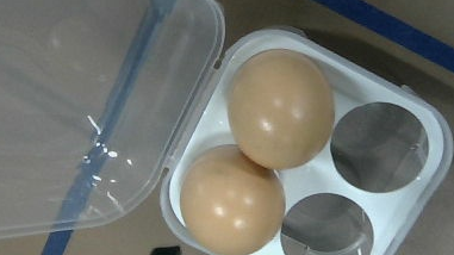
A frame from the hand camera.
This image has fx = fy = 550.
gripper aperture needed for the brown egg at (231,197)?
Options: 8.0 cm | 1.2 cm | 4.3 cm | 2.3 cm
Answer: 4.3 cm
